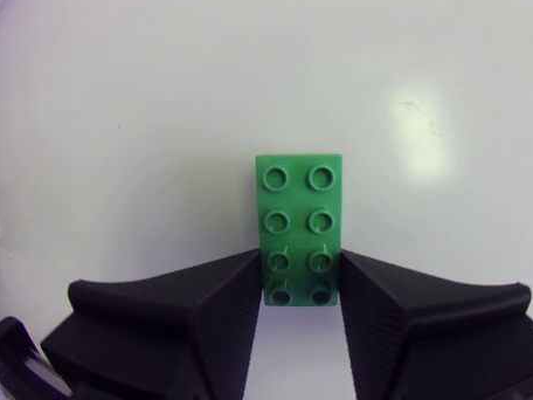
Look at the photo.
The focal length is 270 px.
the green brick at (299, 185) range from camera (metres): 0.104
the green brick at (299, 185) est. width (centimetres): 3.3
